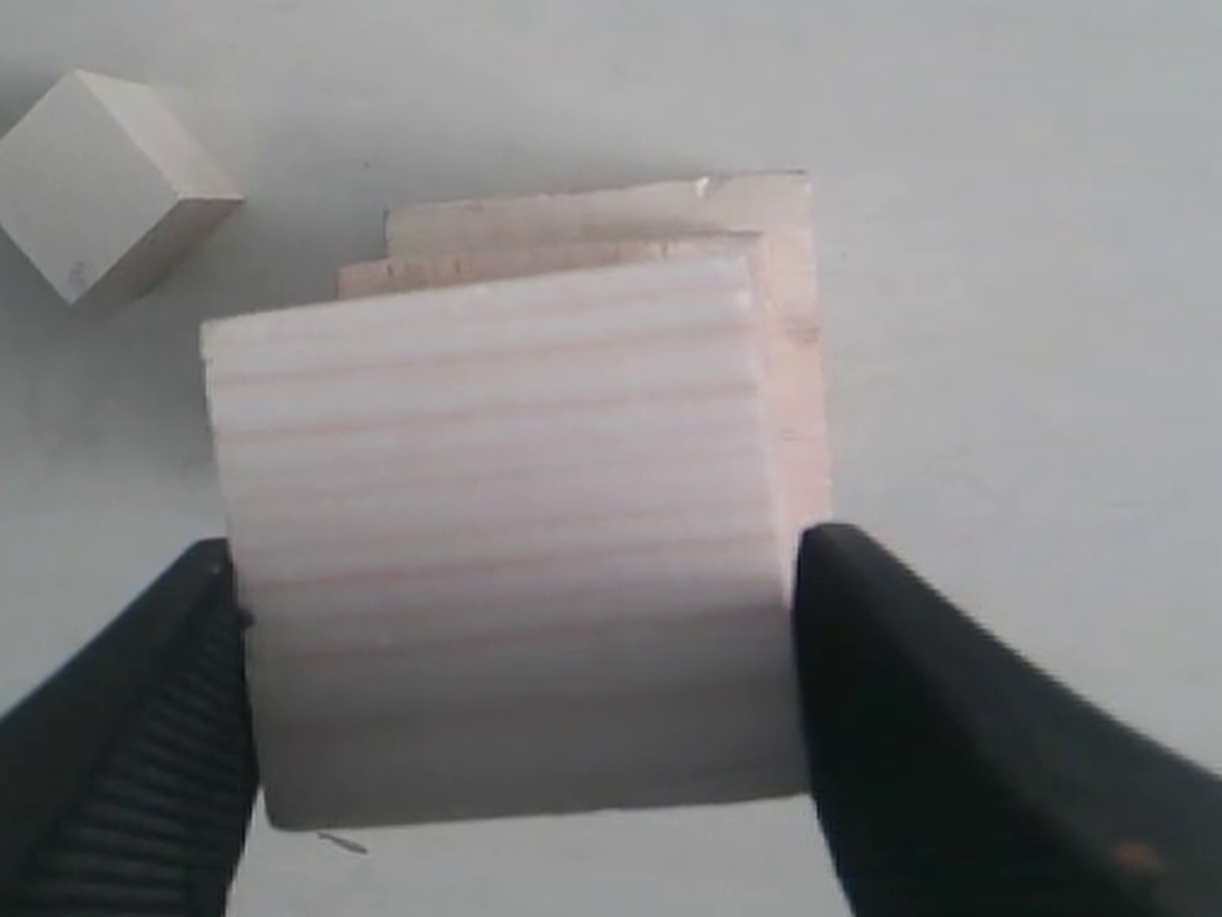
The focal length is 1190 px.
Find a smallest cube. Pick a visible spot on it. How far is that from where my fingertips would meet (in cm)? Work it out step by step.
Where the fingertips would meet: at (521, 627), depth ≈ 12.0 cm
Smallest cube: at (98, 185), depth ≈ 28.4 cm
Ahead = object depth - fingertip depth = 28.4 - 12.0 = 16.4 cm
Right of the fingertips ≈ -9.8 cm
Down from the fingertips ≈ -5.9 cm
Total distance = sqrt(ahead^2 + right^2 + down^2) = sqrt(16.4^2 + (-9.8)^2 + (-5.9)^2) = 20.0 cm
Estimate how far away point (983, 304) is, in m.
0.284
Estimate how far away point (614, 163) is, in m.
0.298
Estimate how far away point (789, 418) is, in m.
0.211
